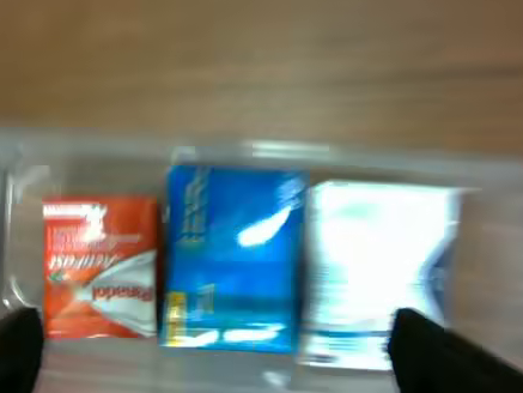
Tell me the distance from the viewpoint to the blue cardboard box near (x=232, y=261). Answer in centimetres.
That's 23 cm.
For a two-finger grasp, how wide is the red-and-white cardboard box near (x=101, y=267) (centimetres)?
The red-and-white cardboard box near (x=101, y=267): about 7 cm.
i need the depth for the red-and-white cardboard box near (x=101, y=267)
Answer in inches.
Its depth is about 9 in.
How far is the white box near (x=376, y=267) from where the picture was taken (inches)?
Roughly 9 in from the viewpoint.
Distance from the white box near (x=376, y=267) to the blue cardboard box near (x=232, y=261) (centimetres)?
Roughly 8 cm.
